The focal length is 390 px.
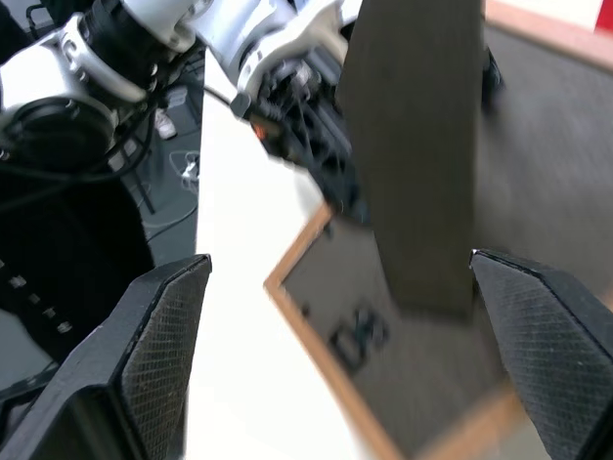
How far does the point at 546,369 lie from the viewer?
7.3 centimetres

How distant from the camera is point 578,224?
13.0 cm

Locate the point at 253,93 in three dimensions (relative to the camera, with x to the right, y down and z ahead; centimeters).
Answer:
(-2.8, -7.2, 20.2)

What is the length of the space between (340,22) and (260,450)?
24.4 centimetres

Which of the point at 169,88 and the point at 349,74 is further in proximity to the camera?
the point at 169,88

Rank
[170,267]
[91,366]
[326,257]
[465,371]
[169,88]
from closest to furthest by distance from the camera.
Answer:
[91,366]
[170,267]
[465,371]
[326,257]
[169,88]

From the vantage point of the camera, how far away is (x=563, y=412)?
68 mm

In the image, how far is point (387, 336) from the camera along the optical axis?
165mm

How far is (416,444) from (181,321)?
4.46 inches

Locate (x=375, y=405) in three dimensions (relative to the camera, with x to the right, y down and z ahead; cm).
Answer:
(2.9, 7.3, 16.0)

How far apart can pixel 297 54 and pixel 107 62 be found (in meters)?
0.136

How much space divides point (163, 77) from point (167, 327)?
9.50 inches

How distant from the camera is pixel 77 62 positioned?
0.801ft

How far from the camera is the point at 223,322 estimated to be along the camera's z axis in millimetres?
292

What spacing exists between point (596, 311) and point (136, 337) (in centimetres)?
7.9

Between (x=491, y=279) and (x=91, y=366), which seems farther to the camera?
(x=491, y=279)

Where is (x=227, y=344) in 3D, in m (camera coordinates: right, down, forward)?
(-0.058, 0.083, 0.280)

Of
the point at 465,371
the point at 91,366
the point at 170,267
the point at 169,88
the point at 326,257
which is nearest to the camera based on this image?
the point at 91,366

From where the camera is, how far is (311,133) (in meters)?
0.181

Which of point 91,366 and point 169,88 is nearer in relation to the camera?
point 91,366

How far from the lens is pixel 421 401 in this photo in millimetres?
149

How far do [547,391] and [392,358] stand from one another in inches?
3.62

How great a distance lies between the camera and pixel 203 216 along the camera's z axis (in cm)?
37.5
